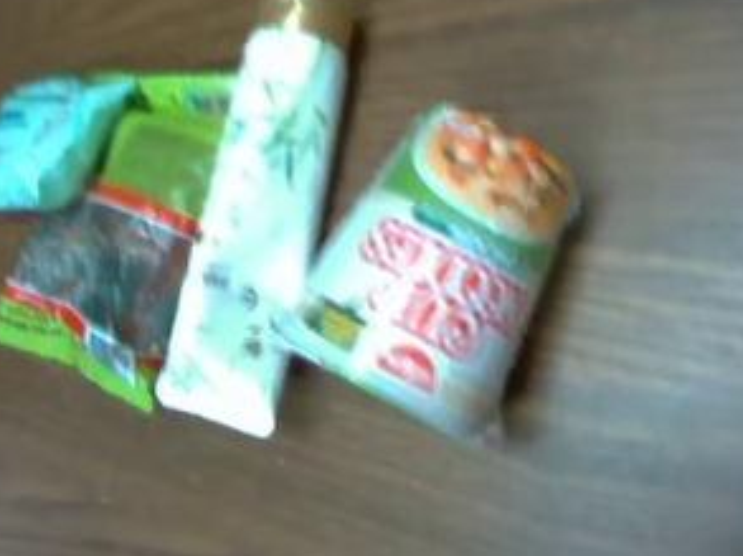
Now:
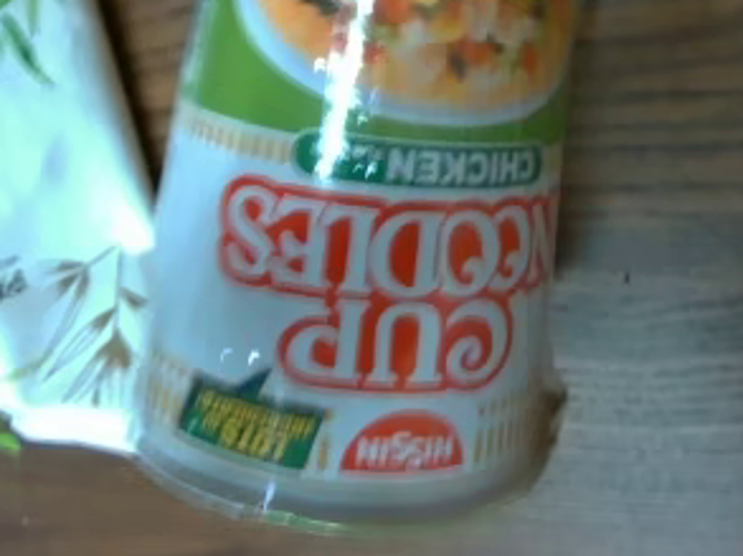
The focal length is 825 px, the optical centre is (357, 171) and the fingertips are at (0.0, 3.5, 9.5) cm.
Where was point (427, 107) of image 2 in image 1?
[477, 213]
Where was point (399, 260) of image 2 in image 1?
[439, 273]
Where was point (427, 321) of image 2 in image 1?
[442, 308]
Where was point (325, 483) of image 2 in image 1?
[362, 365]
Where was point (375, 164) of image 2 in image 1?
[446, 227]
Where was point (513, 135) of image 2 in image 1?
[512, 246]
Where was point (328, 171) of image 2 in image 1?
[425, 223]
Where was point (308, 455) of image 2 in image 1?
[361, 346]
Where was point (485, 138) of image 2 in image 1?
[498, 239]
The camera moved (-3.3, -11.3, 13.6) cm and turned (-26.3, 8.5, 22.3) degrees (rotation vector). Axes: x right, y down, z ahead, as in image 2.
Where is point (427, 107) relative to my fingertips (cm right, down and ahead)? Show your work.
In image 1: (477, 213)
Lens distortion: small
With the camera's turn undone = (477, 213) rotated by (26.3, -8.5, -22.3) degrees = (289, -205)
Shift in y = -205 - 107 = -312 px
Pixels from centre = -205 - 171 = -376 px
Depth = (focal length × move down - pixels from centre × move ahead) / shift = (825 × (-11.3) - (-376) × 13.6) / (-312) = (-9322.5 - (-5113.6)) / (-312) = -4208.9 / (-312) = 13.5 cm
Right of the camera = (x - centre x) × depth / focal length = (427 - 357) × 13.5 / 825 = 1.1 cm
Down from the camera = (y - centre y) × depth / focal length = (107 - 171) × 13.5 / 825 = -1.0 cm
From the fingertips = (right, down, depth) - fingertips = (1.1, -1.0, 13.5) - (0.0, 3.5, 9.5) = (1.1, -4.5, 4.0) cm
Would the fingertips close on that exact spot? no
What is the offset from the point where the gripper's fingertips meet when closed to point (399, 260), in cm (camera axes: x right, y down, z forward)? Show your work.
In image 1: (439, 273)
Lens distortion: small
With the camera's turn undone = (439, 273) rotated by (26.3, -8.5, -22.3) degrees = (276, -124)
Shift in y = -124 - 260 = -384 px
Pixels from centre = -124 - 171 = -295 px
Depth = (focal length × move down - pixels from centre × move ahead) / shift = (825 × (-11.3) - (-295) × 13.6) / (-384) = (-9322.5 - (-4012)) / (-384) = -5310.5 / (-384) = 13.8 cm
Right of the camera = (x - centre x) × depth / focal length = (399 - 357) × 13.8 / 825 = 0.7 cm
Down from the camera = (y - centre y) × depth / focal length = (260 - 171) × 13.8 / 825 = 1.5 cm
From the fingertips = (right, down, depth) - fingertips = (0.7, 1.5, 13.8) - (0.0, 3.5, 9.5) = (0.7, -2.0, 4.3) cm
Would the fingertips close on that exact spot? no
